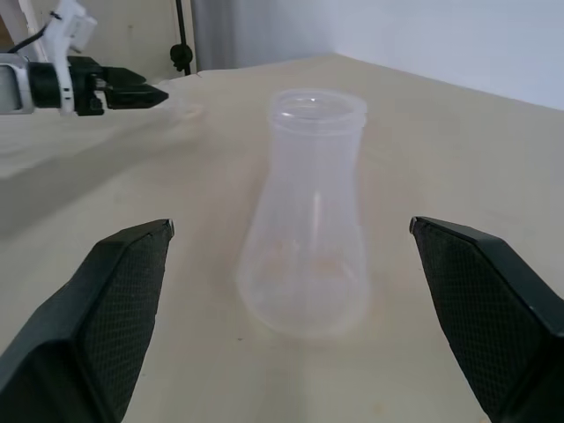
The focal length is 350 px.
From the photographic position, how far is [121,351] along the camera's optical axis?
0.066m

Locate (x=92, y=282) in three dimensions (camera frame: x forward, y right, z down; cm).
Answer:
(6.2, -3.3, 1.3)

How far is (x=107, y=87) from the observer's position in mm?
361

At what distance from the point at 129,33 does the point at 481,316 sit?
0.955 metres

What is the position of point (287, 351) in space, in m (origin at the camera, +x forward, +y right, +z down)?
(0.182, 0.005, 0.074)

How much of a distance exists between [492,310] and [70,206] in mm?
328

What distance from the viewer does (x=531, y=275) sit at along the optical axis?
2.53 inches

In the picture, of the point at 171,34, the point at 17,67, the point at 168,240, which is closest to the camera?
the point at 168,240

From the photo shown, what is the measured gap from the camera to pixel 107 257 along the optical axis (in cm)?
6.8

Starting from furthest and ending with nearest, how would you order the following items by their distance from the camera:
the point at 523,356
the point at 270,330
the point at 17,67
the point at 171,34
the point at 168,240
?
1. the point at 171,34
2. the point at 17,67
3. the point at 270,330
4. the point at 168,240
5. the point at 523,356

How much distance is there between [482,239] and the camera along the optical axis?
73 mm

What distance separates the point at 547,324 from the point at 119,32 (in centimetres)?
96.5

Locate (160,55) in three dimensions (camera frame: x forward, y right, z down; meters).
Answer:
(0.872, -0.293, -0.388)

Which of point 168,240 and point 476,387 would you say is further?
point 168,240

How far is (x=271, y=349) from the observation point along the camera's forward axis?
182mm

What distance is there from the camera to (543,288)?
6.2cm

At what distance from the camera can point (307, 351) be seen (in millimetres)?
182

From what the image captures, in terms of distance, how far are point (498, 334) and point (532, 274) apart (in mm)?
13

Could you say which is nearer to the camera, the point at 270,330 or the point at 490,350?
the point at 490,350

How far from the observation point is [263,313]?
0.200 meters

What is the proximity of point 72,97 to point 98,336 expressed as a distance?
35.4 centimetres

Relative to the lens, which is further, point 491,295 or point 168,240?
point 168,240

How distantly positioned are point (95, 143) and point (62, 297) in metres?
0.400
